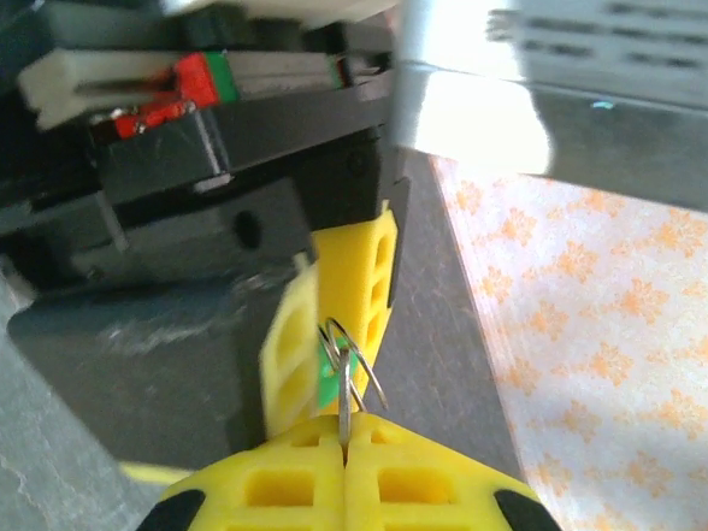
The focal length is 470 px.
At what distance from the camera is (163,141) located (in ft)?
0.207

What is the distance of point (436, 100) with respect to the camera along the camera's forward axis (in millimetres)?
61

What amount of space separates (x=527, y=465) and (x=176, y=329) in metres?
0.761

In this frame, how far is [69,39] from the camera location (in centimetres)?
5.3

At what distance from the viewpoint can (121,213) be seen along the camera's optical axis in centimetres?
7.2

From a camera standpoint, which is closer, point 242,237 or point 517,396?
point 242,237

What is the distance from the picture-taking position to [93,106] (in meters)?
0.057

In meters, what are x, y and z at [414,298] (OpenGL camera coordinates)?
(0.081, -0.043, -0.633)

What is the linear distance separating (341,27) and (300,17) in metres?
0.016

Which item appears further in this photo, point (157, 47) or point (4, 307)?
point (4, 307)

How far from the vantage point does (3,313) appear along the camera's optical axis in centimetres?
30.7

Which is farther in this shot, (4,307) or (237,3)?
(4,307)

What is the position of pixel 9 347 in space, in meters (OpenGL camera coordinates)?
(-0.227, -0.054, -0.304)

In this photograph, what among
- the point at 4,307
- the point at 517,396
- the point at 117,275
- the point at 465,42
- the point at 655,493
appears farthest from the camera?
the point at 517,396

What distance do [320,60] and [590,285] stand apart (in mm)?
640

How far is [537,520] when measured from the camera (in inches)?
2.33

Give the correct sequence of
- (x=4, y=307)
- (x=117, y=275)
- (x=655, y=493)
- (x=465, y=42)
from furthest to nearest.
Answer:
(x=655, y=493) → (x=4, y=307) → (x=117, y=275) → (x=465, y=42)

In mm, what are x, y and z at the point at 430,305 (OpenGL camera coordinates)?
(105, -55, -654)

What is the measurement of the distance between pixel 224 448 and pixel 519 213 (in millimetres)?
683

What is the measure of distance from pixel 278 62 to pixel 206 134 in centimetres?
2.7

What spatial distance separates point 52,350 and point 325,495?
56 mm

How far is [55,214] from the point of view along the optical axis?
76 millimetres

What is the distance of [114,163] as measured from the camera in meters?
0.067
